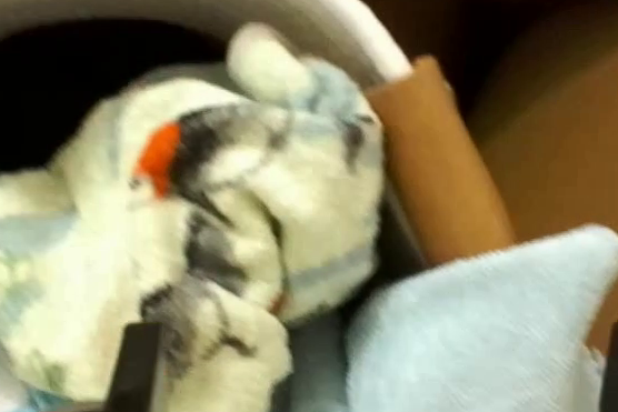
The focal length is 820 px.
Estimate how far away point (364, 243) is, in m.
0.268
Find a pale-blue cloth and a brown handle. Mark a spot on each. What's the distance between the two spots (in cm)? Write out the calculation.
Pale-blue cloth: at (474, 390), depth ≈ 26.2 cm
Brown handle: at (440, 168), depth ≈ 25.8 cm
Gap across the image ≈ 7.2 cm
Depth gap = 26.2 − 25.8 = 0.4 cm
Straight-line distance = √(gap across the image² + depth gap²) = √(7.2² + 0.4²) = 7.2 cm
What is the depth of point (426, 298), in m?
0.267
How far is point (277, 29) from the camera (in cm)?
28.8
